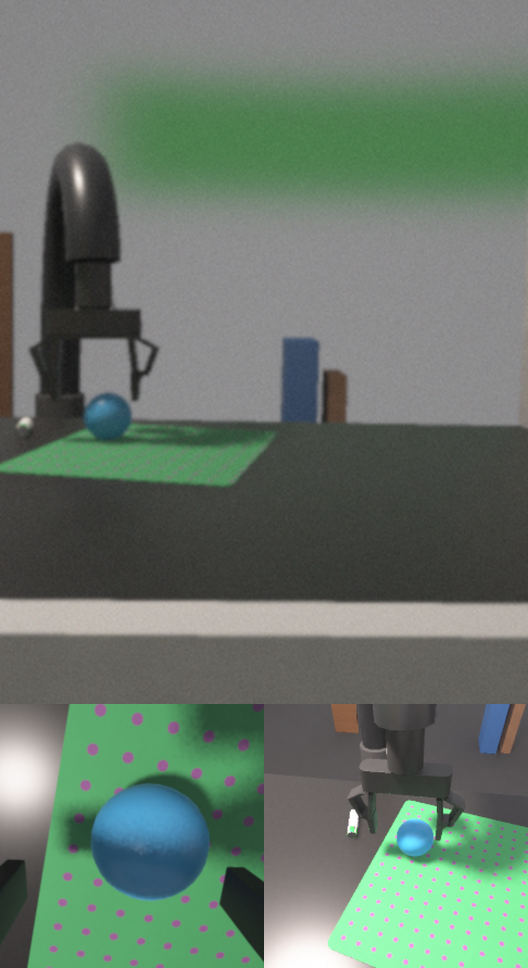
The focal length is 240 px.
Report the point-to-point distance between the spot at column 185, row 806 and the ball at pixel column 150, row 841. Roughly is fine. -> 27 millimetres
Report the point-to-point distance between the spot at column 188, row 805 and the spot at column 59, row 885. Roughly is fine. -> 117 millimetres
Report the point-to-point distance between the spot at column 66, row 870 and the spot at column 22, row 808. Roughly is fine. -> 57 millimetres
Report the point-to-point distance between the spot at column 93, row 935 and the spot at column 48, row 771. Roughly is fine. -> 138 millimetres
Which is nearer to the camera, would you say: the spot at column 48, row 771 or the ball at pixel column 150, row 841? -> the ball at pixel column 150, row 841
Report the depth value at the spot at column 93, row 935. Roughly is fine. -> 202 millimetres
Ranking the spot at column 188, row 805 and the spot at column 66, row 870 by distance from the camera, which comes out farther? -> the spot at column 66, row 870
